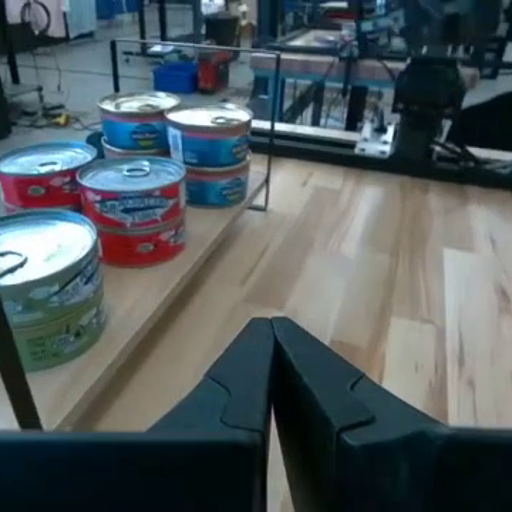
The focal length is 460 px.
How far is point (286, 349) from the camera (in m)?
0.087
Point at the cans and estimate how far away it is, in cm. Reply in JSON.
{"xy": [130, 201], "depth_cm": 33.6}
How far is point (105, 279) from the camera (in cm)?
35.3
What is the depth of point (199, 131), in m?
0.421
